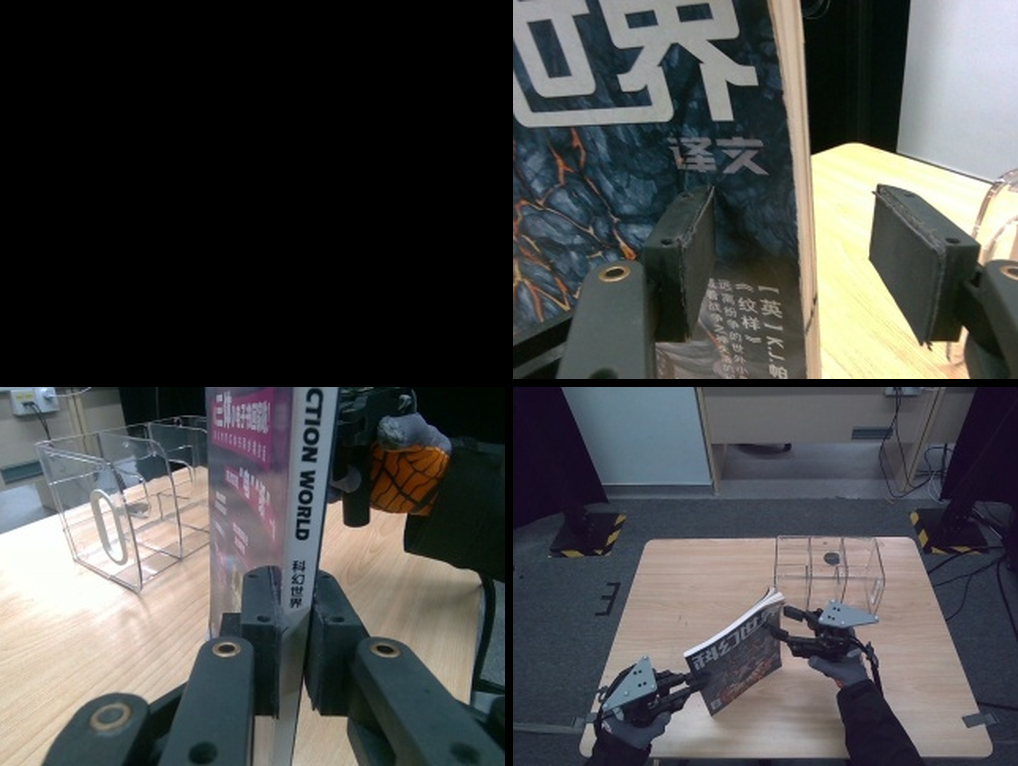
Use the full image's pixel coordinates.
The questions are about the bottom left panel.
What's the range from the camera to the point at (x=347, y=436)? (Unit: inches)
about 8.7in

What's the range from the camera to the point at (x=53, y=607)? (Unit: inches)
about 14.2in

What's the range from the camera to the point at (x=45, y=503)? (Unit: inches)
about 81.9in

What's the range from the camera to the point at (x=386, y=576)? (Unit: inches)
about 16.7in

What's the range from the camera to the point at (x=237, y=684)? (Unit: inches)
about 2.4in

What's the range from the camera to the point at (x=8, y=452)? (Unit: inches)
about 54.4in

